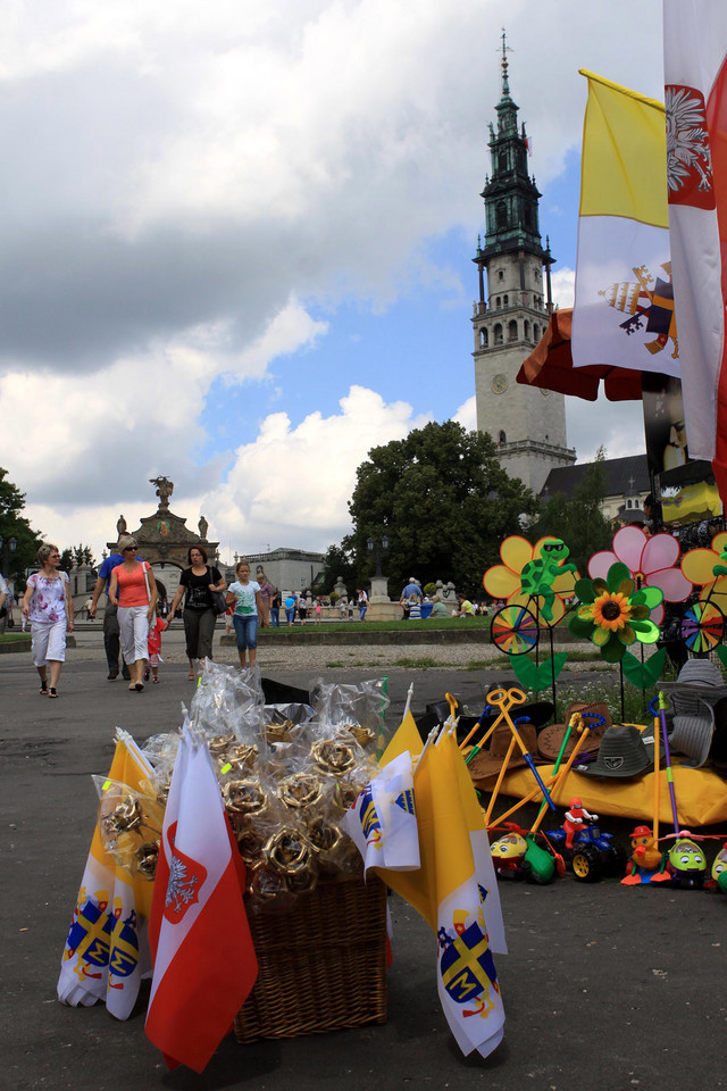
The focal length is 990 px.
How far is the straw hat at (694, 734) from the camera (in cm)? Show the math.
Edges: (691, 715), (691, 766)
True size ≈ 24.0 cm
Apparent size = 766 − 715 = 51 px
Distance = focal length × true size ÷ apparent size = 990 × 24.0 ÷ 51 = 465.9 cm
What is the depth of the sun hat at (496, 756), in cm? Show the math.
Edges: (469, 773), (536, 731)
True size ≈ 40.2 cm
Apparent size = √((536 − 469)² + (773 − 731)²) = 79 px
Distance = focal length × true size ÷ apparent size = 990 × 40.2 ÷ 79 = 503.8 cm
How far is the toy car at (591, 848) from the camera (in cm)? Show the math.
Edges: (546, 833), (623, 870)
True size ≈ 36.9 cm
Apparent size = √((623 − 546)² + (870 − 833)²) = 85 px
Distance = focal length × true size ÷ apparent size = 990 × 36.9 ÷ 85 = 429.8 cm
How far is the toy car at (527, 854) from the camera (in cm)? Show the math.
Edges: (491, 855), (555, 855)
True size ≈ 27.7 cm
Apparent size = 555 − 491 = 64 px
Distance = focal length × true size ÷ apparent size = 990 × 27.7 ÷ 64 = 428.5 cm
